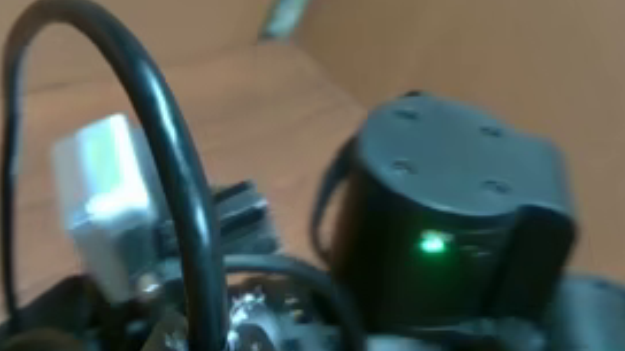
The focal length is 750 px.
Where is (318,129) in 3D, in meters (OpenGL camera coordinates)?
(0.005, 0.068, -1.099)

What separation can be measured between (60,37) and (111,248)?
2.499ft

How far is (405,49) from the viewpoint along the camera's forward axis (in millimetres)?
1115

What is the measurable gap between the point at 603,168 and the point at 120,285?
87.6cm

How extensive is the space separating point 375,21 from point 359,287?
92.6cm

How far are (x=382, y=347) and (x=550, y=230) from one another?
0.07 m

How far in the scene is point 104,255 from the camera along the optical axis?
19.8 centimetres

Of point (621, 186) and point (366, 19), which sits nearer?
point (621, 186)

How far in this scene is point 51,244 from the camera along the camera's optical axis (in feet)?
2.51

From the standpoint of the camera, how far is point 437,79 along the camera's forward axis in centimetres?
109.5

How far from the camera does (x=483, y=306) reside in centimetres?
26.2

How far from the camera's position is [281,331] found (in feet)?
0.87

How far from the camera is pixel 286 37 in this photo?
49.00 inches

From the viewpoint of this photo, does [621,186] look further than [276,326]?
Yes

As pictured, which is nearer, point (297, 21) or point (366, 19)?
point (366, 19)

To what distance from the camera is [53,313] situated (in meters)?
0.25

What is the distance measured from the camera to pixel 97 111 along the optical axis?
934 mm

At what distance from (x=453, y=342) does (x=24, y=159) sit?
0.68 m

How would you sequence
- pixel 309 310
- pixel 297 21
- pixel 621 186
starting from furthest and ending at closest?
pixel 297 21
pixel 621 186
pixel 309 310

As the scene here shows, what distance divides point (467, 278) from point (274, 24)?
3.348 feet

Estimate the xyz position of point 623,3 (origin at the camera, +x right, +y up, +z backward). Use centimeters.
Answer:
(36.1, 20.4, -90.3)

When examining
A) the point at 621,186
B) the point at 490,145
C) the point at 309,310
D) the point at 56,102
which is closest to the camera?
the point at 490,145

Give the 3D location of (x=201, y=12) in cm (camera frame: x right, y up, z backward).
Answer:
(-16.1, 23.4, -104.6)
